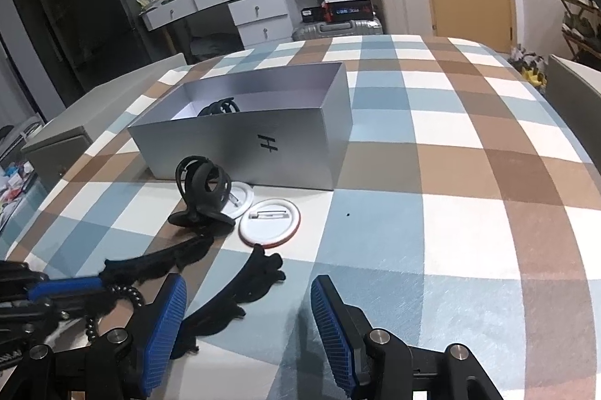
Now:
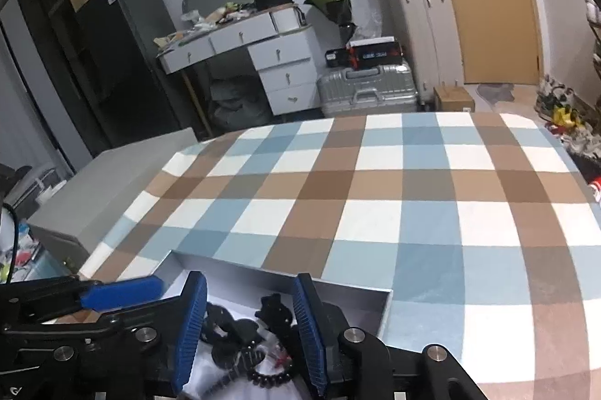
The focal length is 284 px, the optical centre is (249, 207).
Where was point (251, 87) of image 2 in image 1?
[229, 44]
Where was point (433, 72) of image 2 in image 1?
[403, 30]
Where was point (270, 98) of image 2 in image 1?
hidden
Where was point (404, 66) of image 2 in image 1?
[376, 22]
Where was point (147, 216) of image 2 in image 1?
[147, 110]
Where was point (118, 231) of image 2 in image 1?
[121, 122]
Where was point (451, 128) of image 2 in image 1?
[403, 42]
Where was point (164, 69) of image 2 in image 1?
[147, 26]
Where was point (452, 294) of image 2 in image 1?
[399, 106]
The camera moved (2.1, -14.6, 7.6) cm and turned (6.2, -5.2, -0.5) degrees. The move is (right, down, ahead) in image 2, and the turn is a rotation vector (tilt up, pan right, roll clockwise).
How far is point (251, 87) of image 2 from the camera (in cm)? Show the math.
Match in image 1: (229, 44)
Lens distortion: too large to triangulate
Estimated depth ~ 182.7 cm
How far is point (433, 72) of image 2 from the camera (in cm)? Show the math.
Match in image 1: (403, 30)
Lens distortion: too large to triangulate
Estimated depth ~ 111.0 cm
